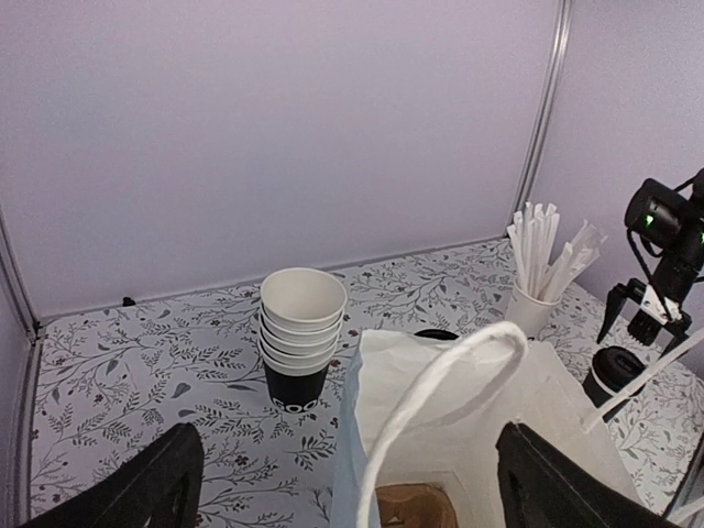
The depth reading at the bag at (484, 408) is 24.4 centimeters.
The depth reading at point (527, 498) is 7.4 centimeters.
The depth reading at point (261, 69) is 51.6 centimeters.
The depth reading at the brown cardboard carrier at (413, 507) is 31.4 centimeters.
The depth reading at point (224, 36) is 46.4 centimeters.
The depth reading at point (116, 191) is 49.4 centimeters.
